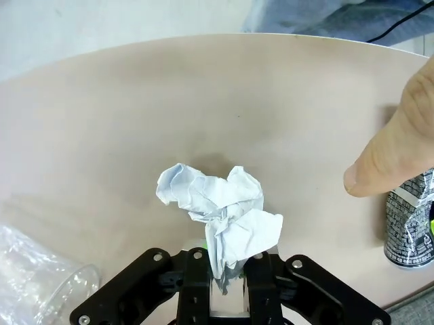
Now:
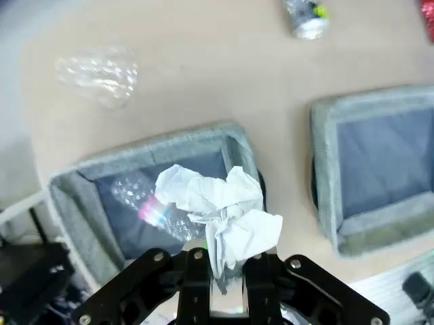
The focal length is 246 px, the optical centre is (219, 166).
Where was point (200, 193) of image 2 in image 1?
moved
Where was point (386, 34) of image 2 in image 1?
out of view
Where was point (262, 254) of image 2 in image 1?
on the gripper
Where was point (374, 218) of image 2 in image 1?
out of view
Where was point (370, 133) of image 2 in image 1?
out of view
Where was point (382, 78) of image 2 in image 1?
out of view
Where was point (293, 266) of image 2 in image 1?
on the gripper
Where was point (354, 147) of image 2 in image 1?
out of view
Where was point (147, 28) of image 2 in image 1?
[111, 200]
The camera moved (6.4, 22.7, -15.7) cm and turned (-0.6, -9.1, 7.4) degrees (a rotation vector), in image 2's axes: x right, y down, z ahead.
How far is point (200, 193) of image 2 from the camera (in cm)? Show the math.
Same point in image 1: it moved, so can't triangulate
Depth by eye ~ 11.9 cm
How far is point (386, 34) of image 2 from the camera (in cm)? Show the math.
Same point in image 1: out of view, so can't triangulate
Depth by eye ~ 28.1 cm
